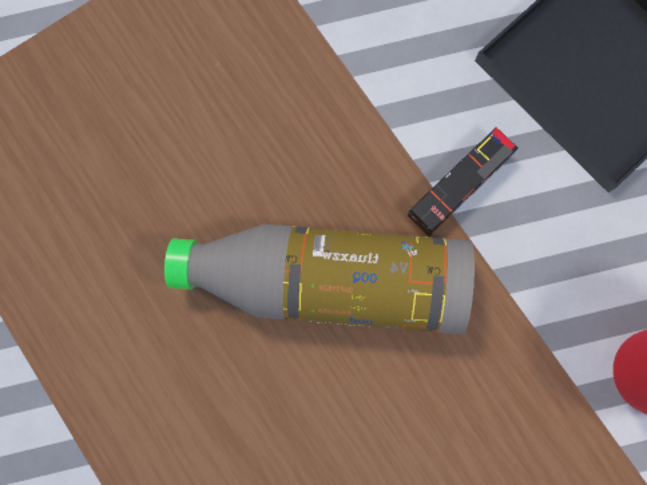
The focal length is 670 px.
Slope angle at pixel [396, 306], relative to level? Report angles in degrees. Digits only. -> 37
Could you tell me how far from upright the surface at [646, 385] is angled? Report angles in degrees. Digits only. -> 6
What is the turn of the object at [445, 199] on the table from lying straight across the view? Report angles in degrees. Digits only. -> 44
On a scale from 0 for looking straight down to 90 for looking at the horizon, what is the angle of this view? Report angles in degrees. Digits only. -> 10
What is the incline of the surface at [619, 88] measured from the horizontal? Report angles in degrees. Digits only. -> 0
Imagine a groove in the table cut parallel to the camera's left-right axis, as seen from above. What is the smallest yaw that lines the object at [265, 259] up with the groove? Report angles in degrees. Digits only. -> 5
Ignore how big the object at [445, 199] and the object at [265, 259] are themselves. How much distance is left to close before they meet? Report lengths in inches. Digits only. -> 0.3
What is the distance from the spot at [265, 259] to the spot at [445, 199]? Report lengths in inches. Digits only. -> 4.8
